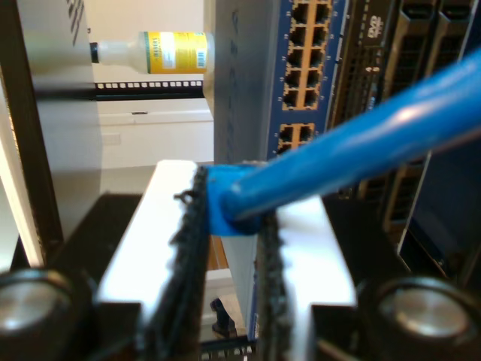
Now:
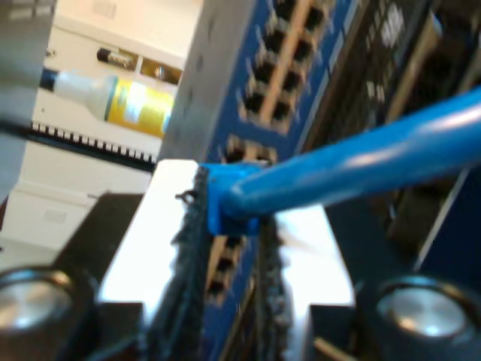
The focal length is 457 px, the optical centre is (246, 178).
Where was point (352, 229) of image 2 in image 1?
on the gripper
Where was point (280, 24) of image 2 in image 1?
[296, 45]
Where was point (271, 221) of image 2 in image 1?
on the gripper
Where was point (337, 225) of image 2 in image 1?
on the gripper
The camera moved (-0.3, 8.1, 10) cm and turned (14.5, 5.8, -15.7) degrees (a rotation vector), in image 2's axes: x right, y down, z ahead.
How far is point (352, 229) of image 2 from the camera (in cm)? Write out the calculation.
Match in image 1: it moves with the camera, so can't triangulate
Estimated depth ≈ 8.2 cm
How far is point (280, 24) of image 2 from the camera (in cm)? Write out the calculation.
Match in image 1: (296, 45)
Lens distortion: small
With the camera's turn undone = (296, 45) rotated by (-14.5, -5.8, 15.7) degrees = (266, 175)
Parallax in y = 175 − 24 = 151 px
Pixels from centre = 175 − 178 = -3 px
Depth = (focal length × move down − pixels from centre × move ahead) / parallax = (457 × 8.1 − (-3) × 10) / 151 = (3701.7 − (-30)) / 151 = 3731.7 / 151 = 24.7 cm
